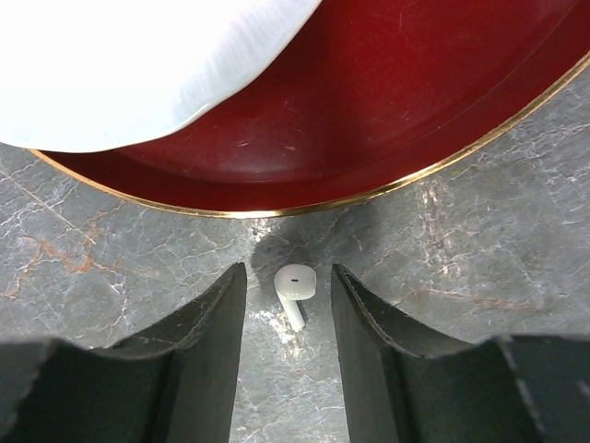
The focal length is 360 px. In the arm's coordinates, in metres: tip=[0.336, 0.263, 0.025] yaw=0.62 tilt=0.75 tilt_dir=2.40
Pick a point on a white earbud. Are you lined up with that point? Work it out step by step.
White earbud: at (293, 279)
Going straight down, the gripper lands at: (292, 267)
Offset right in the picture ≈ 0.001 m
Offset up in the picture ≈ -0.004 m
Picture right, in the arm's axes = (cos(yaw), sin(yaw)) = (cos(0.62), sin(0.62)) = (0.814, 0.581)
Picture up, in the arm's axes = (-sin(yaw), cos(yaw)) = (-0.581, 0.814)
Move = offset right · picture right + offset up · picture up = 0.001 · (0.814, 0.581) + (-0.004) · (-0.581, 0.814) = (0.003, -0.003) m
Goal = tip + move = (0.336, 0.263) + (0.003, -0.003) = (0.339, 0.260) m
Distance to move = √(0.003² + (-0.003)²) = 0.004 m
Lined up (within 0.02 m)? 0.004 < 0.02, so yes
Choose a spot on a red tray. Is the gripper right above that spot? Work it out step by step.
Red tray: at (388, 89)
Going straight down, the gripper lands at: (292, 267)
Offset right in the picture ≈ 0.038 m
Offset up in the picture ≈ 0.072 m
Picture right, in the arm's axes = (cos(yaw), sin(yaw)) = (cos(0.62), sin(0.62)) = (0.814, 0.581)
Picture up, in the arm's axes = (-sin(yaw), cos(yaw)) = (-0.581, 0.814)
Move = offset right · picture right + offset up · picture up = 0.038 · (0.814, 0.581) + 0.072 · (-0.581, 0.814) = (-0.011, 0.081) m
Goal = tip + move = (0.336, 0.263) + (-0.011, 0.081) = (0.325, 0.344) m
Distance to move = √((-0.011)² + 0.081²) = 0.082 m
Lined up (within 0.02 m)? 0.082 ≥ 0.02, so no
